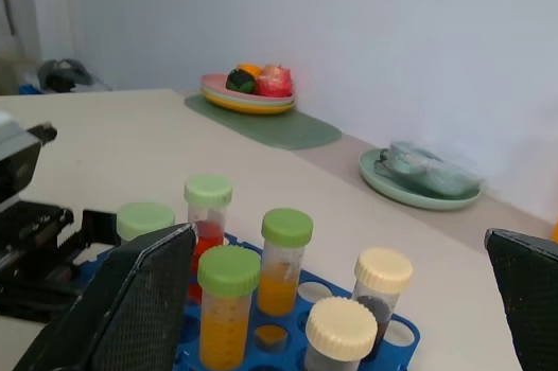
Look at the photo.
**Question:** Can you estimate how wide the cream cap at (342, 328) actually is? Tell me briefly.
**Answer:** Best guess: 3.3 cm.

